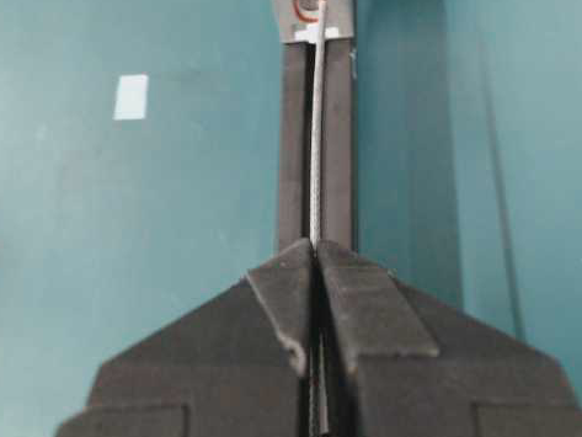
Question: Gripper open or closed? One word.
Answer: Closed

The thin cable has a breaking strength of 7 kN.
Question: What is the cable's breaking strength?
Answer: The cable's breaking strength is 7 kN.

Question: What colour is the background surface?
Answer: Blue-green

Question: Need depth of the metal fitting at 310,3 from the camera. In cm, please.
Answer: The metal fitting at 310,3 sits about 21.2 cm away.

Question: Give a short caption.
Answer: Gripper jaws around a thin cable

